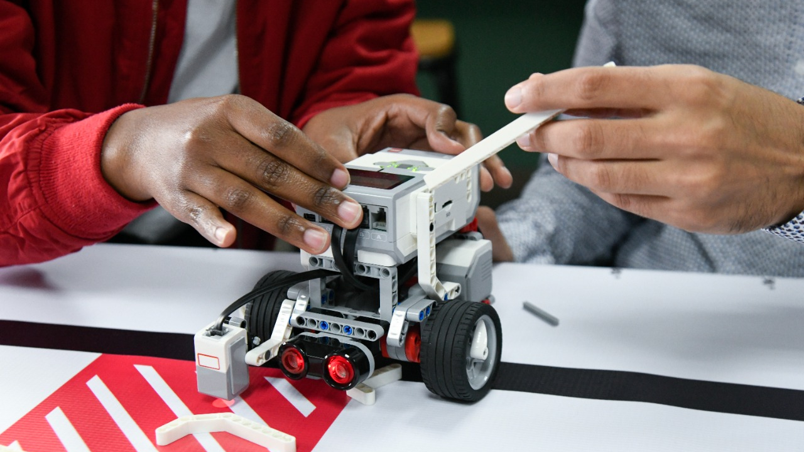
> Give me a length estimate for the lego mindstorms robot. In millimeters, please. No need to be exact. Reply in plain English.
The longest side of the lego mindstorms robot is approximately 251 millimetres.
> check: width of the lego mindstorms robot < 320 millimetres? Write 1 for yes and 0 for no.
1
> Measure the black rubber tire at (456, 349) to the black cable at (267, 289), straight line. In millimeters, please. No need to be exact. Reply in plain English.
The Euclidean distance from the black rubber tire at (456, 349) to the black cable at (267, 289) measures 118 millimetres.
